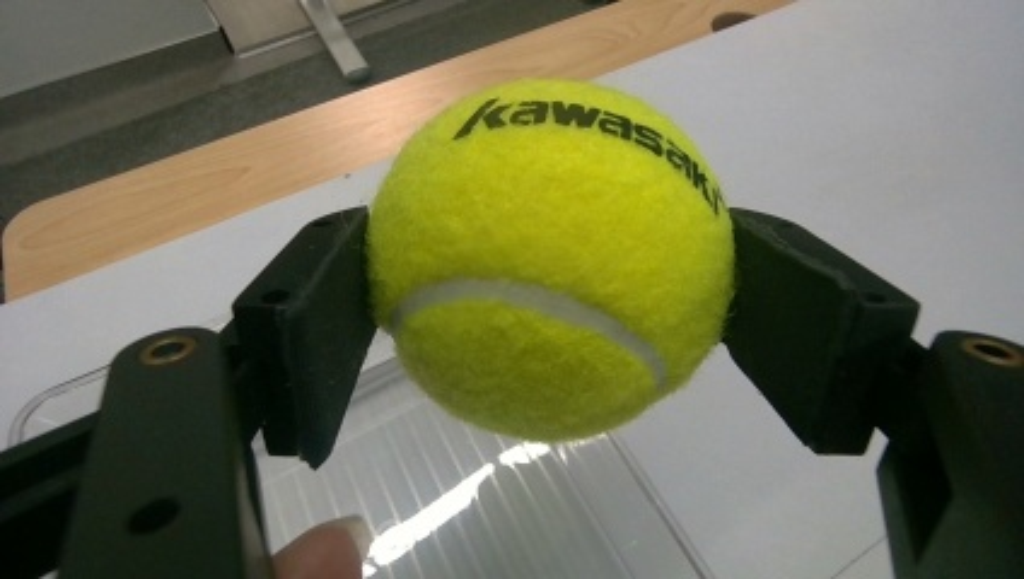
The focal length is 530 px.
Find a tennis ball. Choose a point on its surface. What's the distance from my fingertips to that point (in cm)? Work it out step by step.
Where the fingertips would meet: pixel (535, 267), depth ≈ 10.8 cm
Tennis ball: pixel (549, 237), depth ≈ 8.1 cm
Ahead = object depth - fingertip depth = 8.1 - 10.8 = -2.7 cm
Right of the fingertips ≈ 0.1 cm
Down from the fingertips ≈ -0.3 cm
Distance = √(ahead² + right² + down²) = √((-2.7)² + 0.1² + (-0.3)²) = 2.7 cm
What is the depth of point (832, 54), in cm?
38.1
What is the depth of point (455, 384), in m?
0.095
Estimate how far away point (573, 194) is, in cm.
8.2
